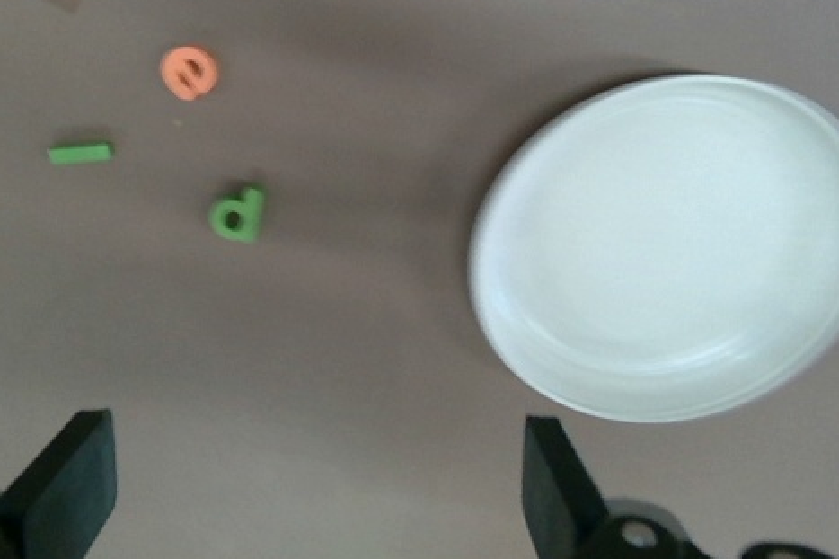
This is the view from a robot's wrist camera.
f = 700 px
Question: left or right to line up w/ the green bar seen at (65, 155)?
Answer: Left

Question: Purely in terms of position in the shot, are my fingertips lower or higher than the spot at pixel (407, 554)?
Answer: Higher

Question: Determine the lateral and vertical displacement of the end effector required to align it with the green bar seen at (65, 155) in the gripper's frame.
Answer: Left: 5.8 in; up: 1.9 in

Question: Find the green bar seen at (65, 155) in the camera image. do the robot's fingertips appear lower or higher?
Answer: Lower

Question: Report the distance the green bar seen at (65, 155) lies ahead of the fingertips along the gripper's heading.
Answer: 8.2 in

